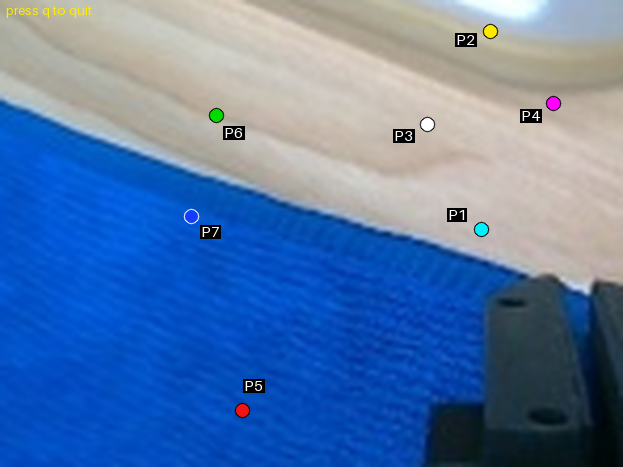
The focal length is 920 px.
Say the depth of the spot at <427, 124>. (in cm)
approx. 18.5 centimetres

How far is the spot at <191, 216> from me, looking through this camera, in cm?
approx. 17.0 centimetres

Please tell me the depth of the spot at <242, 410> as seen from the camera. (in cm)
approx. 13.3 centimetres

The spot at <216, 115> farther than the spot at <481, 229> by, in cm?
approx. 3.3 centimetres

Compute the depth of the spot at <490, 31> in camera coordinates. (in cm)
approx. 18.3 centimetres

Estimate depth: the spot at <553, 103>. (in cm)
approx. 18.4 centimetres

